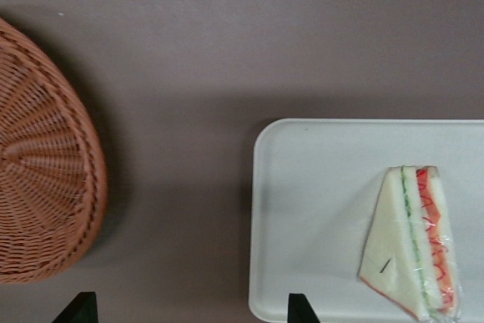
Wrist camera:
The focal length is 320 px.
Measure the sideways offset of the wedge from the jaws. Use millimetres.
It comes to 200 millimetres to the right.
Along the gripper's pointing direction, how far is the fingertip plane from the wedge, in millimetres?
Around 138 millimetres to go.
